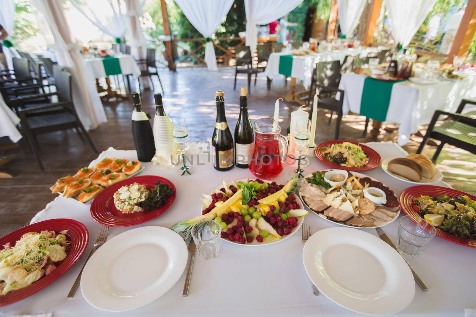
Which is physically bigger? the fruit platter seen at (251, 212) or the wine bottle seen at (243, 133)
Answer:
fruit platter
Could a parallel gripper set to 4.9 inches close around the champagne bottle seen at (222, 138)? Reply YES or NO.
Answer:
YES
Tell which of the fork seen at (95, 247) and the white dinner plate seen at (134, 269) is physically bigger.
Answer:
white dinner plate
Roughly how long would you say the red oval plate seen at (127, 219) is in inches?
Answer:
10.2
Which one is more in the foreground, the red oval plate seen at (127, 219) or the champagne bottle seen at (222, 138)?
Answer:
red oval plate
